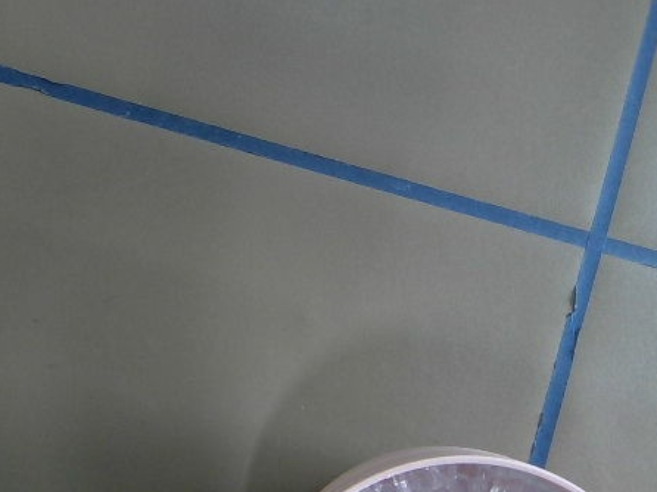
Operator: I'd like the distance from the camera to the spot at (647, 158). (Unit: centimeters) Format: JSON
Robot: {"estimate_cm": 42.6}
Operator: From the viewpoint of this shot, is the spot at (153, 11) under 65 cm away? Format: JSON
Robot: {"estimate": true}
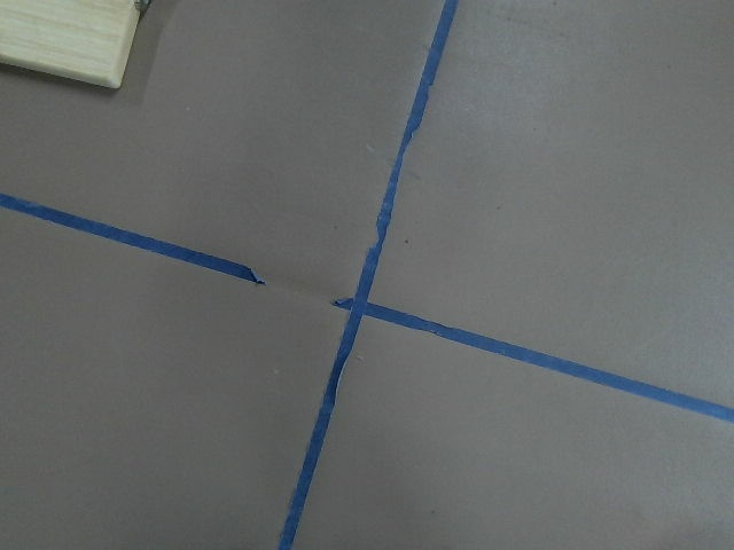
Operator: I'd like the distance from the camera to the spot at (94, 71). (Unit: centimeters) Format: JSON
Robot: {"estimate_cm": 39.4}
Operator: From the viewpoint of this shot, is the spot at (306, 437) under 30 cm away? Format: JSON
Robot: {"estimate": false}
